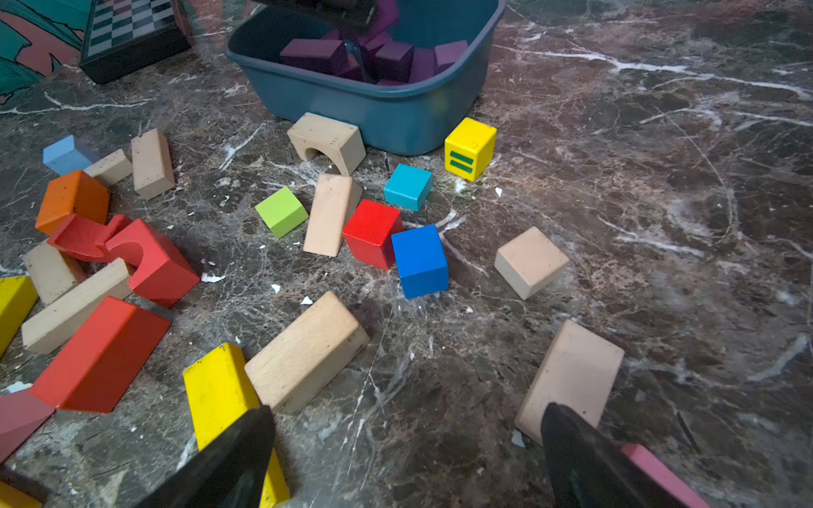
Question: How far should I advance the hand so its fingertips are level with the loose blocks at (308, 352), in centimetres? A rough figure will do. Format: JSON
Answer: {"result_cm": 5}

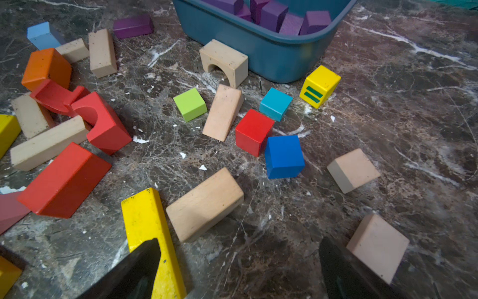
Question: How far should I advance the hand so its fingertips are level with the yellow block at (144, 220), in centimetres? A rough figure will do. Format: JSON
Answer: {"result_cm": 4}

